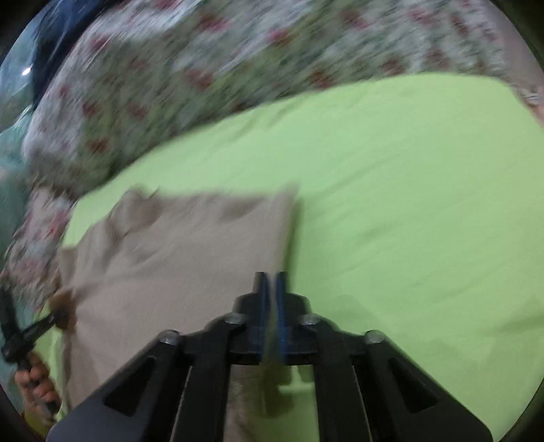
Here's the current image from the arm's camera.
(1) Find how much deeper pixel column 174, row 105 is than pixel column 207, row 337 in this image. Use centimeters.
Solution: My estimate is 23.5 cm.
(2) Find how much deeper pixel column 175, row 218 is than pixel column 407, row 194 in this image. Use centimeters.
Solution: My estimate is 8.7 cm.
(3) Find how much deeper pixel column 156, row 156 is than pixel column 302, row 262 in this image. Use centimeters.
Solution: My estimate is 17.9 cm.
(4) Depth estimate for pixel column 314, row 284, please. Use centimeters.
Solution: 15.4 cm or so.
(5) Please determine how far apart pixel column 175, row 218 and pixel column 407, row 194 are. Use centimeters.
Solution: It comes to 25.7 cm.
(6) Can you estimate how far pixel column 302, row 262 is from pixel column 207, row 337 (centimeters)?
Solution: Somewhere around 11.1 cm.
